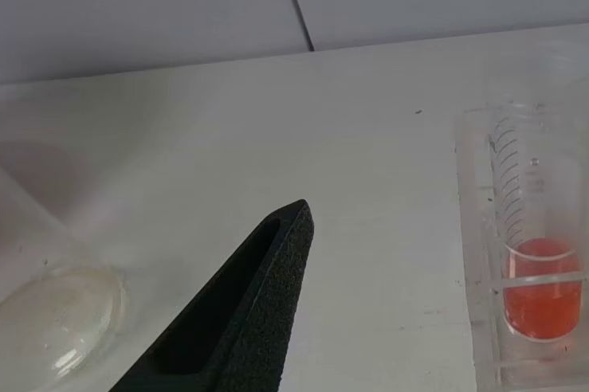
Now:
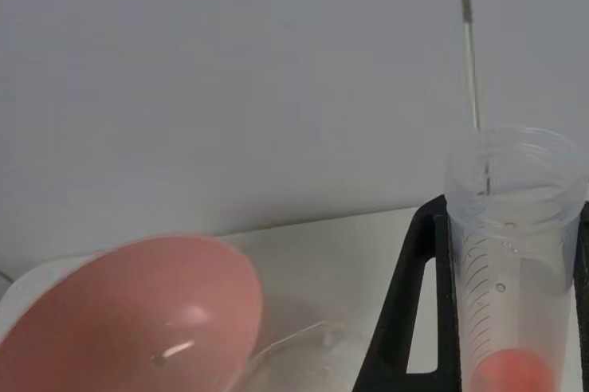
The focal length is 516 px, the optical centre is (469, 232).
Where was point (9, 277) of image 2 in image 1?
out of view
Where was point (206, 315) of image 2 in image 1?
out of view
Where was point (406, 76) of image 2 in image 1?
out of view
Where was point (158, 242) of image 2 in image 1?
out of view
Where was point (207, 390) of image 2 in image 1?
out of view
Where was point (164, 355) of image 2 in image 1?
out of view
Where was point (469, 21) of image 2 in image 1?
out of view
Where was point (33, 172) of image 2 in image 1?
out of view
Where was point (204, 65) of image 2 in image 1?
out of view
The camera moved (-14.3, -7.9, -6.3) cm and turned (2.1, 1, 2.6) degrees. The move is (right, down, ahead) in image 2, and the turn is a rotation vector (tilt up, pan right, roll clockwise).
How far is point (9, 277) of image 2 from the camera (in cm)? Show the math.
Same point in image 1: out of view, so can't triangulate
Estimated depth ~ 42.8 cm
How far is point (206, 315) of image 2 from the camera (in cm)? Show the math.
Same point in image 1: out of view, so can't triangulate
Estimated depth ~ 35.0 cm
